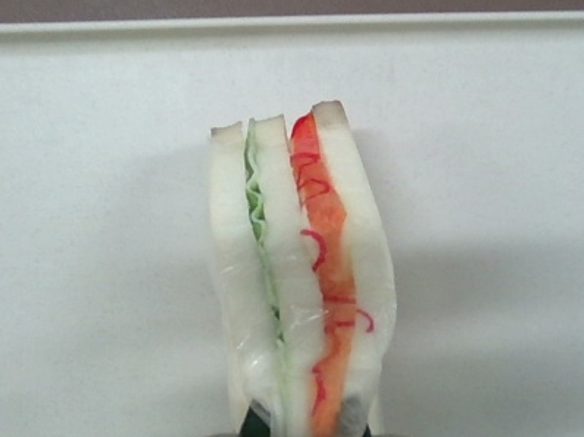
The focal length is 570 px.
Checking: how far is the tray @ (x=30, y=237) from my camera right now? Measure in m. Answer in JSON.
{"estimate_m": 0.242}
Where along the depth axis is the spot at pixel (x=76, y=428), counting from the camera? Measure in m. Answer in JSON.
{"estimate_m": 0.249}
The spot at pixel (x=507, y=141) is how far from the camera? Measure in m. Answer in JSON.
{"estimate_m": 0.242}
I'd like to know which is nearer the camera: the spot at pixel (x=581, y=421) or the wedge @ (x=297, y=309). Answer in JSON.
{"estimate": "wedge @ (x=297, y=309)"}
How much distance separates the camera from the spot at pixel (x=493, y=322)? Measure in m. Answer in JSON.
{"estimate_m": 0.248}
